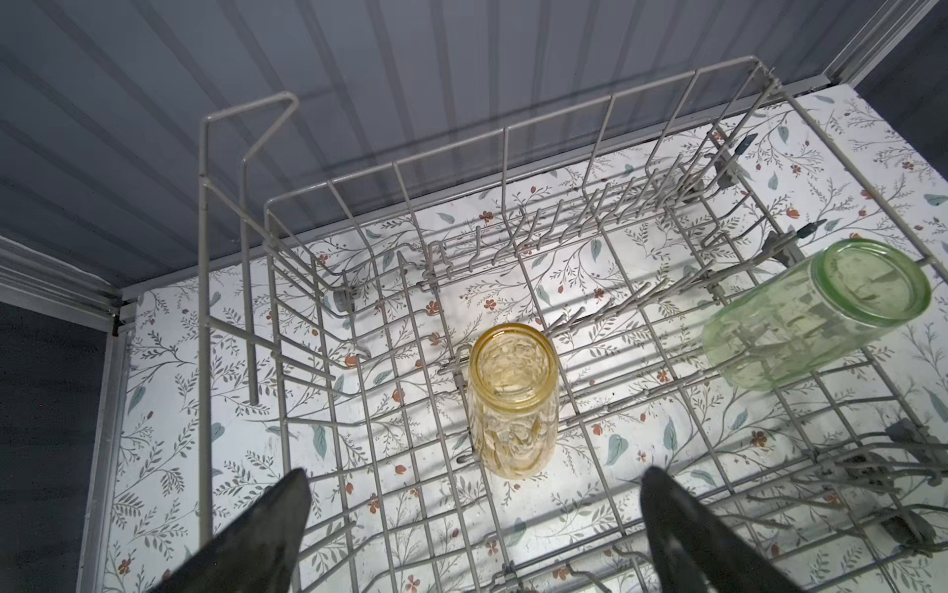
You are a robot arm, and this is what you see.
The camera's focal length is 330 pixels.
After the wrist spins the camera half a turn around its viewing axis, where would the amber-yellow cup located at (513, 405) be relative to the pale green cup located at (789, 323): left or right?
right
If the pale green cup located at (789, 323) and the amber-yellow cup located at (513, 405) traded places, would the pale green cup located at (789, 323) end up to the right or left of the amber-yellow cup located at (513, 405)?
left
